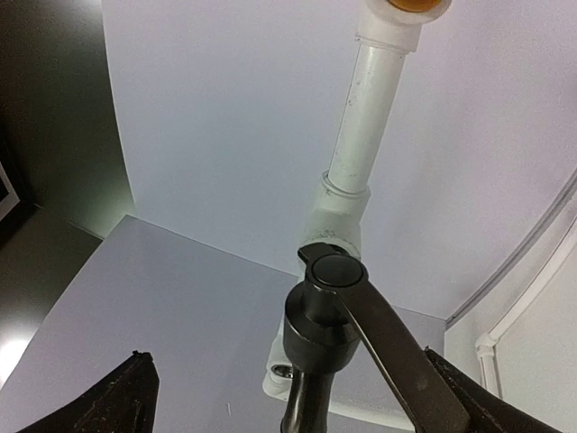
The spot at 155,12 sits 44.4cm from the camera.
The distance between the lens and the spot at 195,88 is 53.4cm.
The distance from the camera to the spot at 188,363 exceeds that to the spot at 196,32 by 15.6cm.
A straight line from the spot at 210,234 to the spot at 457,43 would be 70.0cm long.
